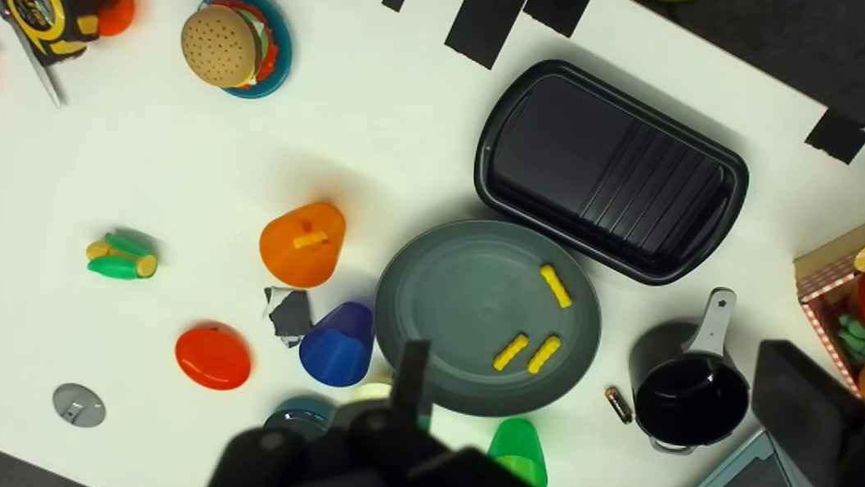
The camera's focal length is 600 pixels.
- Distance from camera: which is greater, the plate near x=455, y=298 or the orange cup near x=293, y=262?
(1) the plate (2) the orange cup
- (1) the plate
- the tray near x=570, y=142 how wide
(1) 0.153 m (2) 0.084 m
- (1) 0.153 m
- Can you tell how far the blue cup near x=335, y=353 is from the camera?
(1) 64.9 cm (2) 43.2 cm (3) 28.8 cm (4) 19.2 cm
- (1) 64.9 cm
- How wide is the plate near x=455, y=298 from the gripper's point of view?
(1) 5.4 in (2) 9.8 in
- (2) 9.8 in
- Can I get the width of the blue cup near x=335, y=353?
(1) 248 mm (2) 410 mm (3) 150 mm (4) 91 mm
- (4) 91 mm
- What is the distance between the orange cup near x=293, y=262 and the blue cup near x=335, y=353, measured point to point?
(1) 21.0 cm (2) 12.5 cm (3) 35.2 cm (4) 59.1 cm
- (2) 12.5 cm
